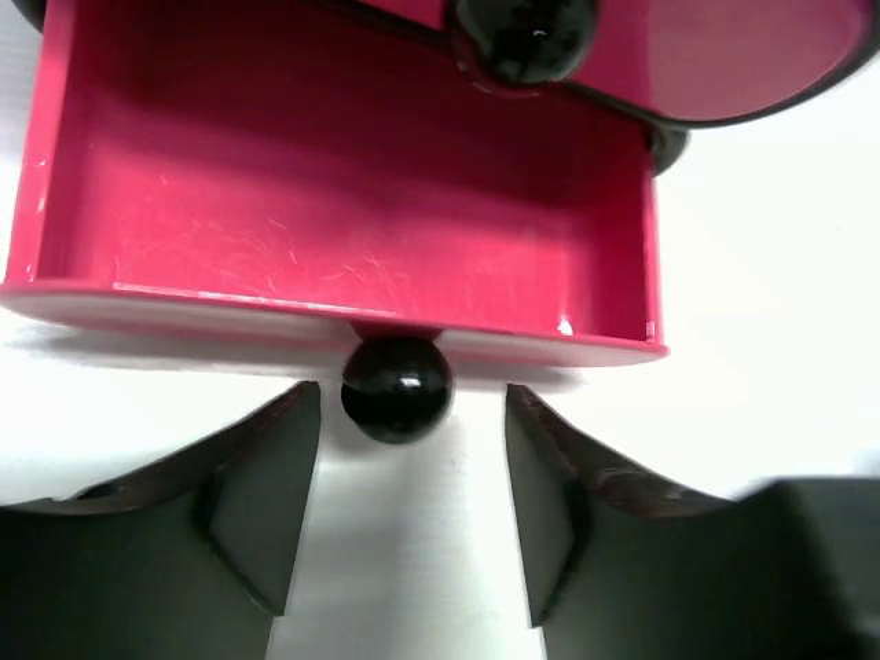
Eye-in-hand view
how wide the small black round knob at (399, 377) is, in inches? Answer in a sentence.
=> From the image, the width of the small black round knob at (399, 377) is estimated at 1.1 inches.
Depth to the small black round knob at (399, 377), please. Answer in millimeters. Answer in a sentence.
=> Relative to the camera, the small black round knob at (399, 377) sits at a depth of 135 millimeters.
